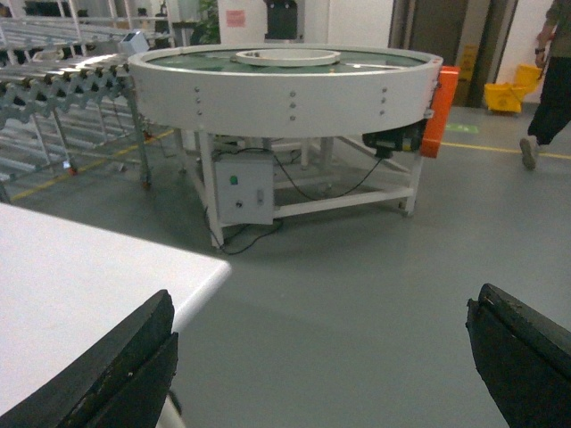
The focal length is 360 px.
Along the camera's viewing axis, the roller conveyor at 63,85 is 1.67 m out.
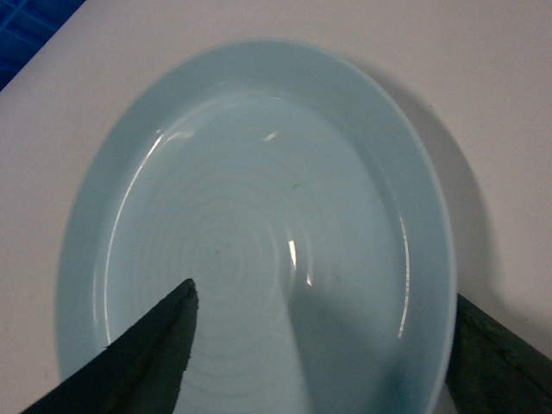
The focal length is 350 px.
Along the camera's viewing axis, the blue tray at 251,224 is 0.14 m out.
